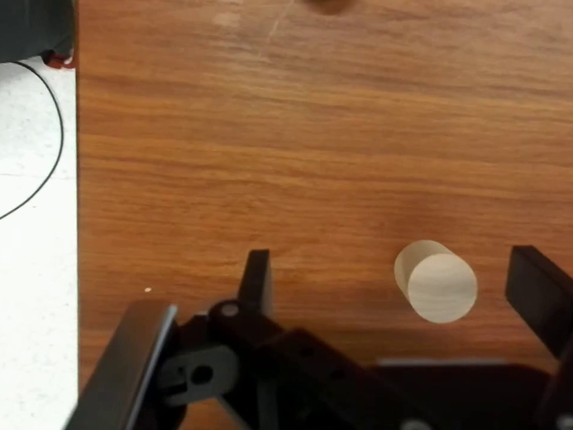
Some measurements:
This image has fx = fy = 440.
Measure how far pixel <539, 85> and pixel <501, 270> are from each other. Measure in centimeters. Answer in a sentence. The segment joining pixel <539, 85> and pixel <501, 270> has a length of 9.0 cm.
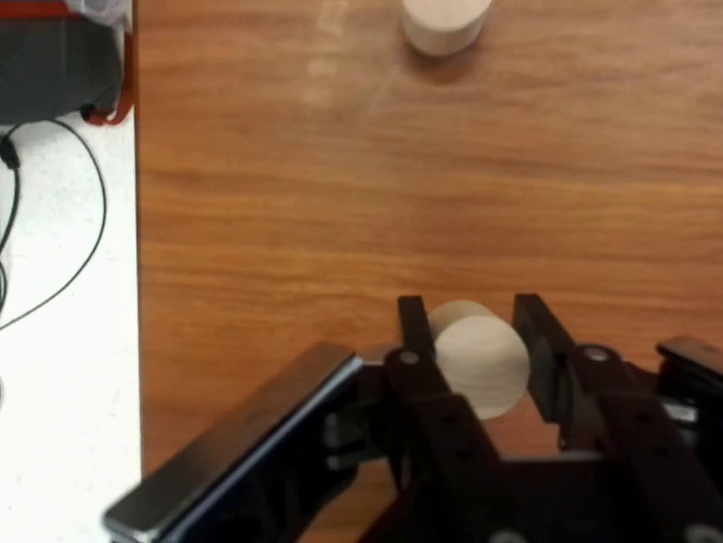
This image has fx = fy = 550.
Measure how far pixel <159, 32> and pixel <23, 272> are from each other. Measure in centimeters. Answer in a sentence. The segment joining pixel <159, 32> and pixel <23, 272> has a length of 98.6 cm.
